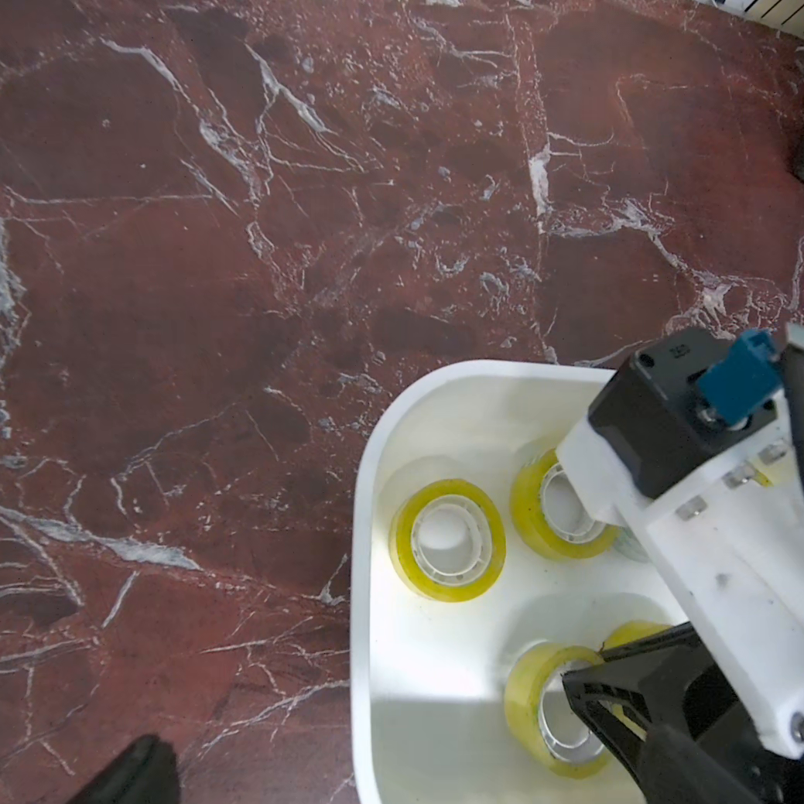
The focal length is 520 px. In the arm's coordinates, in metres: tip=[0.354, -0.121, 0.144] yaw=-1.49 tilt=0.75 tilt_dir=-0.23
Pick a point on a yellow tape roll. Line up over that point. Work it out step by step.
Yellow tape roll: pixel (545, 724)
Going straight down, the gripper lands at: (347, 691)
Offset right in the picture ≈ 0.090 m
Offset up in the picture ≈ -0.023 m
Picture right, in the arm's axes = (cos(yaw), sin(yaw)) = (cos(-1.49), sin(-1.49)) = (0.081, -0.997)
Picture up, in the arm's axes = (-sin(yaw), cos(yaw)) = (0.997, 0.081)
Move = offset right × picture right + offset up × picture up = 0.090 × (0.081, -0.997) + (-0.023) × (0.997, 0.081) = (-0.016, -0.092) m
Goal = tip + move = (0.354, -0.121) + (-0.016, -0.092) = (0.338, -0.213) m
Length of the move = √((-0.016)² + (-0.092)²) = 0.093 m
Lined up before the move (within 0.02 m)? 0.093 ≥ 0.02, so no
